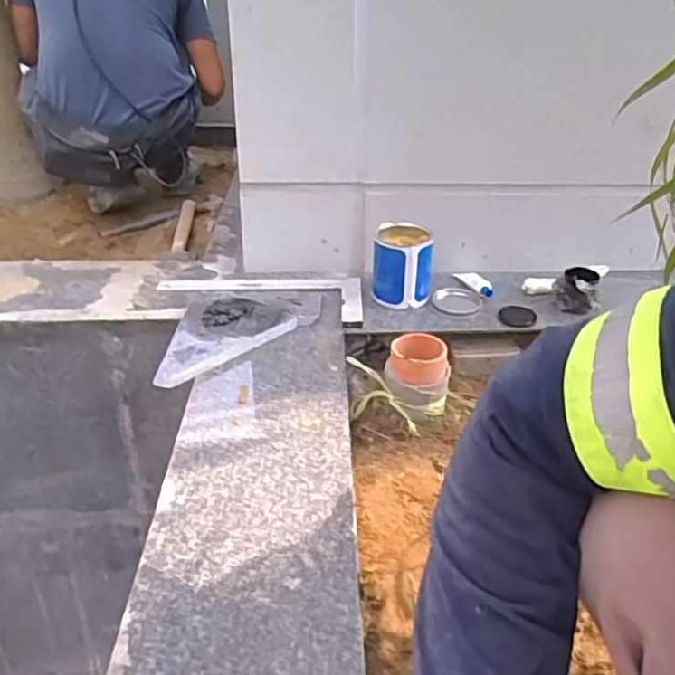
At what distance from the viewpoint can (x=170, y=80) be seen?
1.526 meters

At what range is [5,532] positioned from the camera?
52.86 inches

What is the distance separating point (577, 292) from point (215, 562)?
28.71 inches

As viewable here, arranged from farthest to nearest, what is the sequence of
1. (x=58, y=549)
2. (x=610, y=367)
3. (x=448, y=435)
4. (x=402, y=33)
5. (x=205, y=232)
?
(x=205, y=232) > (x=58, y=549) > (x=402, y=33) > (x=448, y=435) > (x=610, y=367)

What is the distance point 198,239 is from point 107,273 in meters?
0.442

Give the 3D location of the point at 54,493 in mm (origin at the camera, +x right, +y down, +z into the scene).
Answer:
(-521, 283, 1295)

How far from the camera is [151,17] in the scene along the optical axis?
1.520 metres

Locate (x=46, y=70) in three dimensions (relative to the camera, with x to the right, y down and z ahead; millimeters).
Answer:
(-643, -600, 1436)

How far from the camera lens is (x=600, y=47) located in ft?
3.241

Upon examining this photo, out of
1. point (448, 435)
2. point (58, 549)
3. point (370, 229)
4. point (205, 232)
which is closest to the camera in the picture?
point (448, 435)

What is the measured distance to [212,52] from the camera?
1.677 meters

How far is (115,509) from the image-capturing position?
1.309 meters

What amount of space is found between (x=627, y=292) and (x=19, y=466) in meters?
1.174

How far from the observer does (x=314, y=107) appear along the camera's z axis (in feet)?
3.650

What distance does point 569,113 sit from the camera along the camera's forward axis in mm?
1135

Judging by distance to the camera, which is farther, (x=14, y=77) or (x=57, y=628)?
(x=14, y=77)

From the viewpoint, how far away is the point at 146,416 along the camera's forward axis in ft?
3.948

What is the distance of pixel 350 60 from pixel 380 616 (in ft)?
2.836

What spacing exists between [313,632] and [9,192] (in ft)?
5.356

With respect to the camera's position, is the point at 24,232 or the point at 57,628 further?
the point at 24,232

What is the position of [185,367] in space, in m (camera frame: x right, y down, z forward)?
(-0.209, 0.038, 0.934)

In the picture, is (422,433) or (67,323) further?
(67,323)

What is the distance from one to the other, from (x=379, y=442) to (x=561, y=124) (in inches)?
27.45
